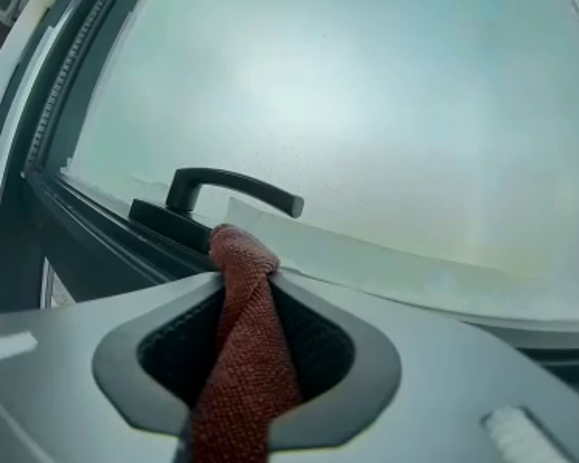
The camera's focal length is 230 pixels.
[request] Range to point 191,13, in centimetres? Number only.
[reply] 24
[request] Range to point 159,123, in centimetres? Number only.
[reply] 25
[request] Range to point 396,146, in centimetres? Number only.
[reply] 17
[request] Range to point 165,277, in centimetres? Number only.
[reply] 15
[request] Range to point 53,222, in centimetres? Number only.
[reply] 22
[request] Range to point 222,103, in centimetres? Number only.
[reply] 22
